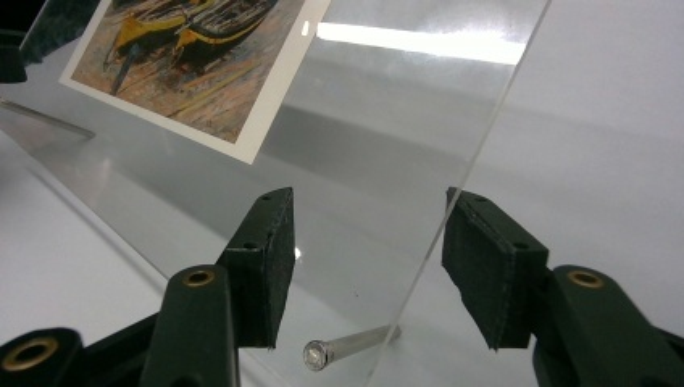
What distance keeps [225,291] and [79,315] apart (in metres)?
0.184

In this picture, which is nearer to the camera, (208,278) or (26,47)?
(208,278)

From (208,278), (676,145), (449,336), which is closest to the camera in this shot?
(208,278)

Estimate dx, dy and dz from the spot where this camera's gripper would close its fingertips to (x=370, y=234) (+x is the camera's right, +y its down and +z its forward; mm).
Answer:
(7, 16, 75)

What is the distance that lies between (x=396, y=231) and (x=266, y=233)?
11.6cm

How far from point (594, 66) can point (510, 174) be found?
0.114m

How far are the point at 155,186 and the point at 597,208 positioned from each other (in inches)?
10.59

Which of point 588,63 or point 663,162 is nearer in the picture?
point 663,162

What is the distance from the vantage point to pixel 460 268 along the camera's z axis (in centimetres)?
9.3

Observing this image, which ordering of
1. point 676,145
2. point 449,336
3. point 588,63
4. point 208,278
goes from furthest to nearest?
1. point 588,63
2. point 676,145
3. point 449,336
4. point 208,278

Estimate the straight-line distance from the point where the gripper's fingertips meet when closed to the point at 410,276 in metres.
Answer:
0.070

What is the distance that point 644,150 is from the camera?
185 mm

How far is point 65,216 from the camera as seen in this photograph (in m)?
0.247

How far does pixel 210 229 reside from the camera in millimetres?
215

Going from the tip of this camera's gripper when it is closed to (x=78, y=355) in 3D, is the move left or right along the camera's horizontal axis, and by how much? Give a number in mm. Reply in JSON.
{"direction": "left", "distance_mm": 49}

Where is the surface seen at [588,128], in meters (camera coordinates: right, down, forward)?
(0.143, -0.038, 0.202)

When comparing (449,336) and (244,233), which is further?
(449,336)

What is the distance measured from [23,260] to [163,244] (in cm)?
9.9

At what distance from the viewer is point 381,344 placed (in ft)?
0.495

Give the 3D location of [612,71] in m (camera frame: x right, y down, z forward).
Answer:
(0.176, -0.079, 0.226)

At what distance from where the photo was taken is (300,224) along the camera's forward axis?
0.661ft

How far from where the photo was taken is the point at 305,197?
0.212 meters

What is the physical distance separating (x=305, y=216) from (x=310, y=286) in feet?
0.141

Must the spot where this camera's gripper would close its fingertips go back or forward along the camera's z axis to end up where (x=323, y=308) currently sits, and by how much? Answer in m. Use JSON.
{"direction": "forward", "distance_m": 0.055}

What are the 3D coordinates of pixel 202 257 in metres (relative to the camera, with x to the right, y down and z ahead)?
(-0.081, 0.037, 0.204)

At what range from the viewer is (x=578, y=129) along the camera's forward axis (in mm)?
203

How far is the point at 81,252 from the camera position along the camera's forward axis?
0.729 ft
